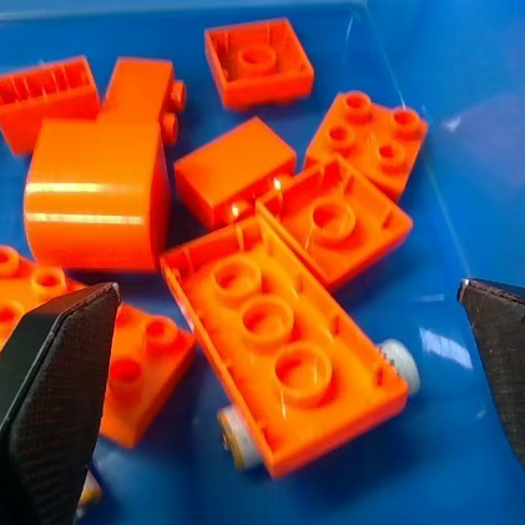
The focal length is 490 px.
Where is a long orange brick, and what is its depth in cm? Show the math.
Position in the image: (283, 342)
Edge pixels: (230, 228), (345, 440)
Apparent size = √((345 - 230)² + (440 - 228)²) = 241 px
Physical size ≈ 5.9 cm
Depth = focal length · physical size / apparent size = 490 · 5.9 / 241 = 12.0 cm
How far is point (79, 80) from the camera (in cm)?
16.0
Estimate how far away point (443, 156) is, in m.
0.155
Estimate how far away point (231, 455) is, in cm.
11.3
